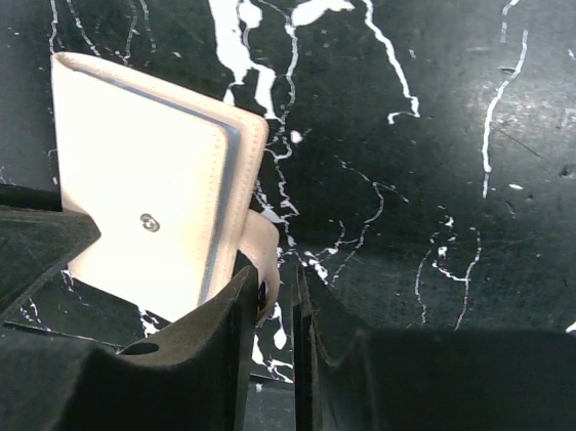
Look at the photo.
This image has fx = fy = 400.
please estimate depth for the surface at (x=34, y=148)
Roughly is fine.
18 cm

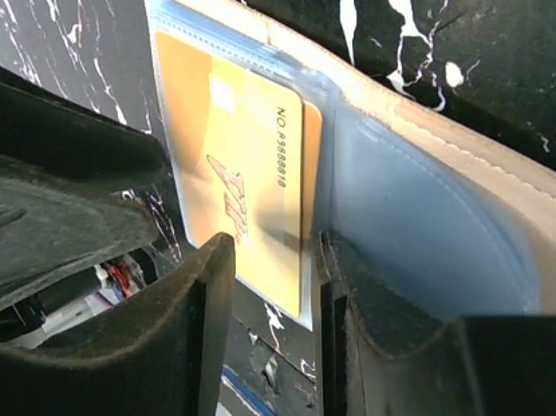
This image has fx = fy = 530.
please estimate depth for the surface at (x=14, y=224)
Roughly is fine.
15 cm

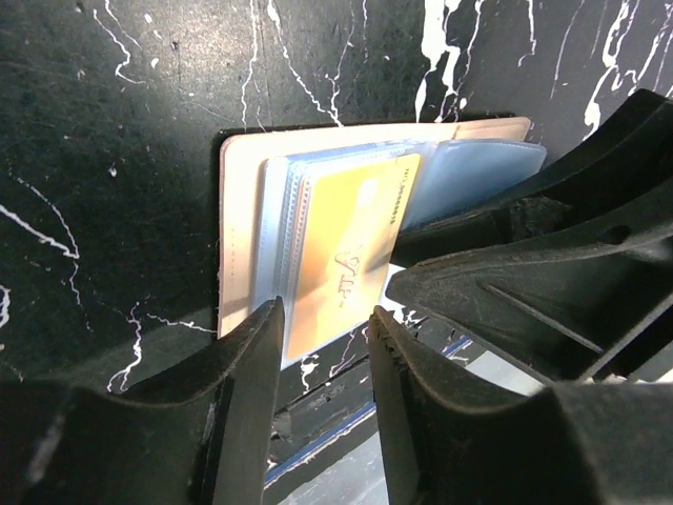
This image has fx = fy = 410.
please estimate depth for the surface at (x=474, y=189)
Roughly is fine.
19 cm

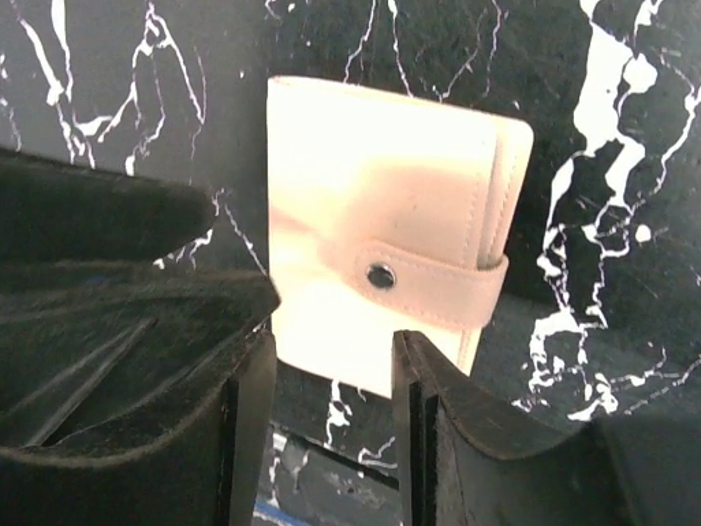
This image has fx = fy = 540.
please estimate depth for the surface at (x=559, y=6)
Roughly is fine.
13 cm

